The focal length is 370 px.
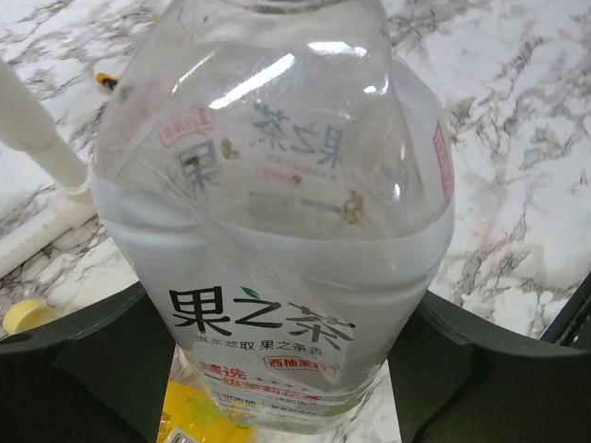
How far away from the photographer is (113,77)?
392mm

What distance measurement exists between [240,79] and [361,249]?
0.04 meters

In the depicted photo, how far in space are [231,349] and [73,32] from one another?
47.5cm

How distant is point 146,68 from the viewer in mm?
84

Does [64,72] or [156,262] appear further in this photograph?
[64,72]

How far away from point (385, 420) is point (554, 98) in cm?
41.3

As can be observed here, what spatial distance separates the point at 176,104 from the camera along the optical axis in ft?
0.25

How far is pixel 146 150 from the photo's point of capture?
0.07m

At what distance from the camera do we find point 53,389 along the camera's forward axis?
0.214 ft

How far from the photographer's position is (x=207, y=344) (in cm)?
10.7

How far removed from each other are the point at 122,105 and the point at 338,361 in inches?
3.35

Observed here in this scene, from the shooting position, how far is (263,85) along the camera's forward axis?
0.254ft

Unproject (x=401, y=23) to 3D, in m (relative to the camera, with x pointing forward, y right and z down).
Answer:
(0.460, 0.134, -0.249)

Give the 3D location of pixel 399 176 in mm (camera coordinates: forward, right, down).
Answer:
(76, 22, -9)

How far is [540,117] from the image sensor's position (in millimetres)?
422

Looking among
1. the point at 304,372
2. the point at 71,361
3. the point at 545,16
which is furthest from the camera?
the point at 545,16
